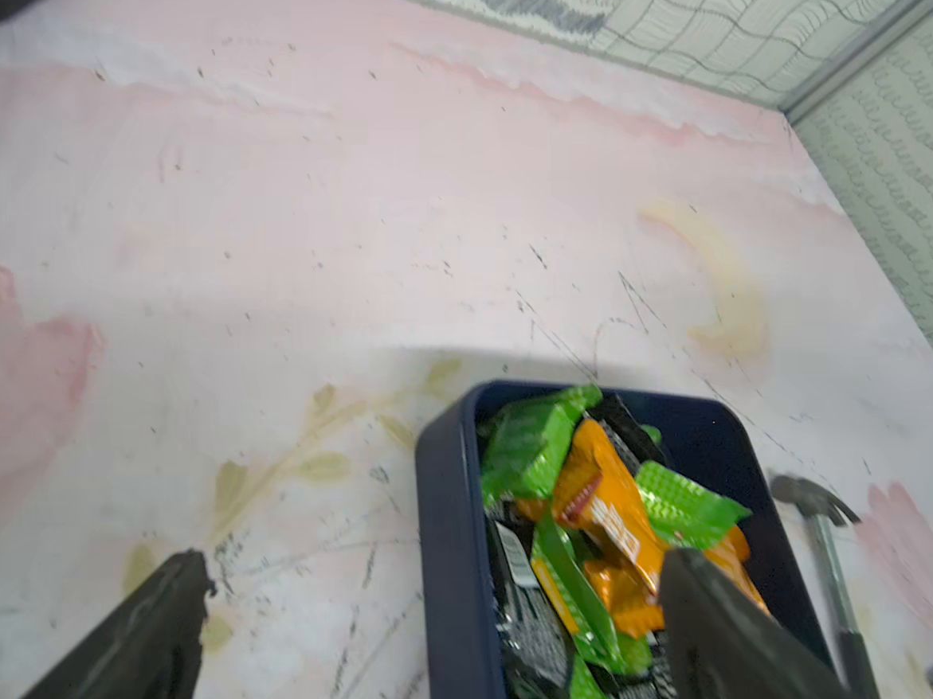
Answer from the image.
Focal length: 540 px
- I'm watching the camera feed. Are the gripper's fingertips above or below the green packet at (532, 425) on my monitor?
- Below.
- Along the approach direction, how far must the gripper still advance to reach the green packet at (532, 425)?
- 138 mm.
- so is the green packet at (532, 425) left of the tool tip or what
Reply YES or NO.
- NO.
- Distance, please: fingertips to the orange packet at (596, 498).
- 165 mm.
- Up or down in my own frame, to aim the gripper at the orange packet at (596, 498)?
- Down.
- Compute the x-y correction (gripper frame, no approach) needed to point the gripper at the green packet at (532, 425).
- 48 mm right, then 88 mm down.
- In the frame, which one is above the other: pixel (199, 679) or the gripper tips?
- The gripper tips.
